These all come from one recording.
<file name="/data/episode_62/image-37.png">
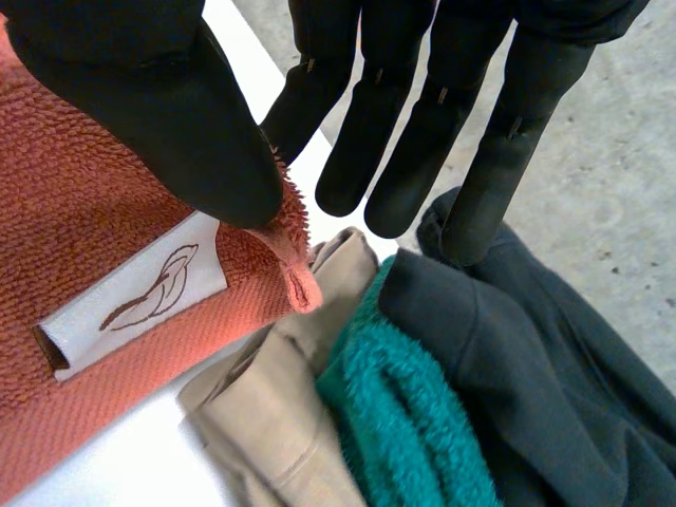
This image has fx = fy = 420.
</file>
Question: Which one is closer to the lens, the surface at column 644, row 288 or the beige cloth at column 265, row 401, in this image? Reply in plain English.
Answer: Of the beige cloth at column 265, row 401 and the surface at column 644, row 288, the one nearer the lens is the beige cloth at column 265, row 401.

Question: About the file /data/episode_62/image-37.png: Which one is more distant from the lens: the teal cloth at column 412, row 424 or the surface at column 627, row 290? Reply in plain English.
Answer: Seen from the camera, of the teal cloth at column 412, row 424 and the surface at column 627, row 290 the further one is the surface at column 627, row 290.

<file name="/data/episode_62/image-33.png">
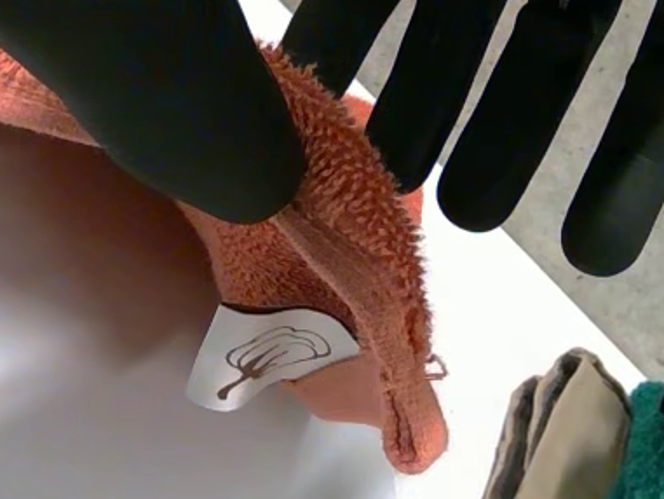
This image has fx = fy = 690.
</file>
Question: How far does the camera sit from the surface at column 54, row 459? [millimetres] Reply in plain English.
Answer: Measured from the camera, the surface at column 54, row 459 is 166mm away.

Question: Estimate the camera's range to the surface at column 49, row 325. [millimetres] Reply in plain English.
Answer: The surface at column 49, row 325 has a depth from the camera of 190mm.

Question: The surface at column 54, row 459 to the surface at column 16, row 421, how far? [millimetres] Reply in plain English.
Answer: The 3D distance between the surface at column 54, row 459 and the surface at column 16, row 421 comes to 13mm.

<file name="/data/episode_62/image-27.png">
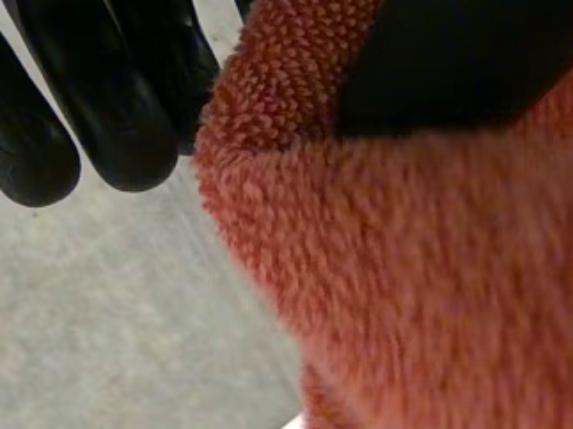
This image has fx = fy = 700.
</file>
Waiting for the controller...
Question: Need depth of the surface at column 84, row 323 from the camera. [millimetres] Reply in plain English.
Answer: The surface at column 84, row 323 appears at a camera distance of 648mm.

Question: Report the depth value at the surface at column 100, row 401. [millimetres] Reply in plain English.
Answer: The surface at column 100, row 401 appears at a camera distance of 653mm.

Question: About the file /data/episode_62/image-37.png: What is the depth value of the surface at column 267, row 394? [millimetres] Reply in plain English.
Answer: The camera sees the surface at column 267, row 394 at a depth of 148mm.

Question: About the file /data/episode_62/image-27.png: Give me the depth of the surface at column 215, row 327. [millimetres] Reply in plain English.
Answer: The camera sees the surface at column 215, row 327 at a depth of 704mm.

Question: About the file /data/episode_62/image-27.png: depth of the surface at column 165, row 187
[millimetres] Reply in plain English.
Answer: The camera is separated from the surface at column 165, row 187 by 683mm.

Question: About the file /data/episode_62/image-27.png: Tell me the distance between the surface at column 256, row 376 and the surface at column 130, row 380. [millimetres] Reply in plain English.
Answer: The surface at column 130, row 380 lies at a distance from the surface at column 256, row 376 of about 132mm.

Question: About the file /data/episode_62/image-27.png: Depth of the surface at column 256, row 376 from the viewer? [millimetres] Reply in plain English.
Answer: The distance between the lens and the surface at column 256, row 376 is 721mm.

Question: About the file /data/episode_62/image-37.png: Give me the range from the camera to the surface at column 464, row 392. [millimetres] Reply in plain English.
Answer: The range from the camera to the surface at column 464, row 392 is 144mm.

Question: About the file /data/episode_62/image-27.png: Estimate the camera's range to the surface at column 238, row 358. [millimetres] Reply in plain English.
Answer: The depth at the surface at column 238, row 358 is 713mm.

